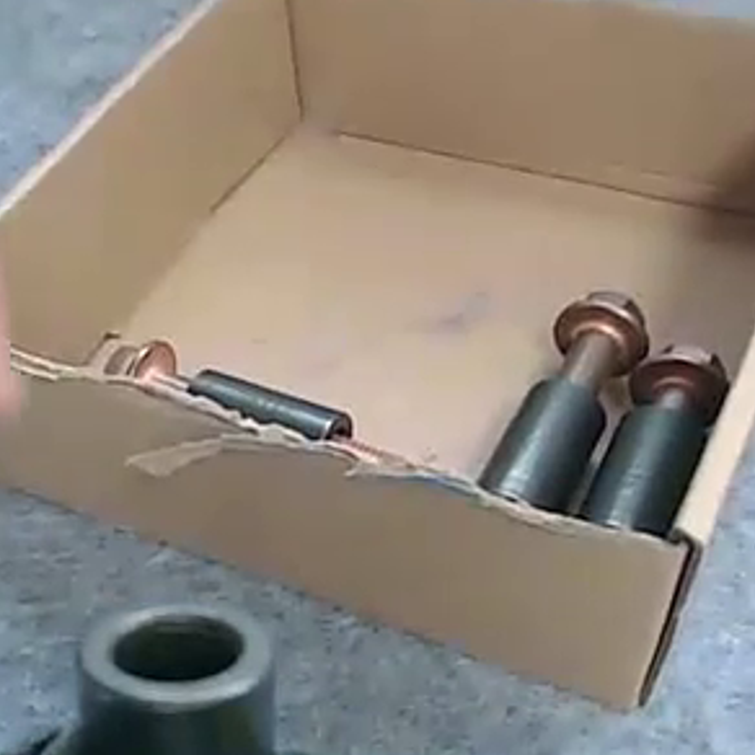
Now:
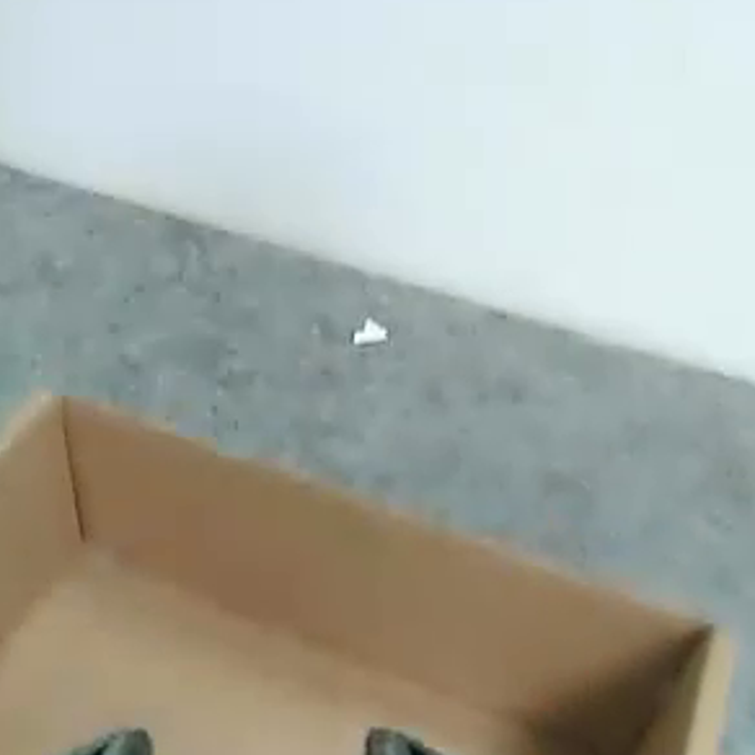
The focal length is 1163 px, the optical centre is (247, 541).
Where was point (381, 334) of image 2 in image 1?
out of view
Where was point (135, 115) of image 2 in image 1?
out of view
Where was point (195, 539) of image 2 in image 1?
[399, 78]
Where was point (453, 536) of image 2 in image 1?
[629, 4]
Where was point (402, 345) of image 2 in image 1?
out of view
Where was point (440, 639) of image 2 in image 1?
[621, 128]
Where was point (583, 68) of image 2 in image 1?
out of view
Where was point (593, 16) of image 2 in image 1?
out of view
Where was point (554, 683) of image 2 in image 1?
[725, 150]
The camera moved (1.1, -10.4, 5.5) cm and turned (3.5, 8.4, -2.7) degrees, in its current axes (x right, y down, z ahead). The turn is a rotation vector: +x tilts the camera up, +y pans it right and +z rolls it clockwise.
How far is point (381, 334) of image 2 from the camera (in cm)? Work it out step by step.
In image 1: out of view, so can't triangulate
Depth ≈ 36.3 cm
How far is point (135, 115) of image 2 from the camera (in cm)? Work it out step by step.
In image 1: out of view, so can't triangulate
Depth ≈ 39.0 cm
